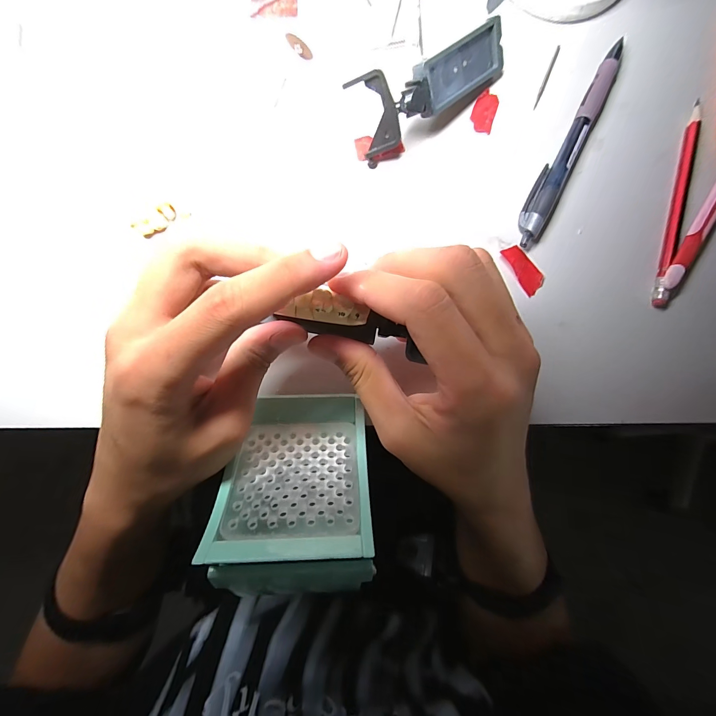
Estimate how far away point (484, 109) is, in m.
0.211
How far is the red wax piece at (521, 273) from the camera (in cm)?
21.3
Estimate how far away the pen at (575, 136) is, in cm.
21.1
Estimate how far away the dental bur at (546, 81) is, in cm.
21.5
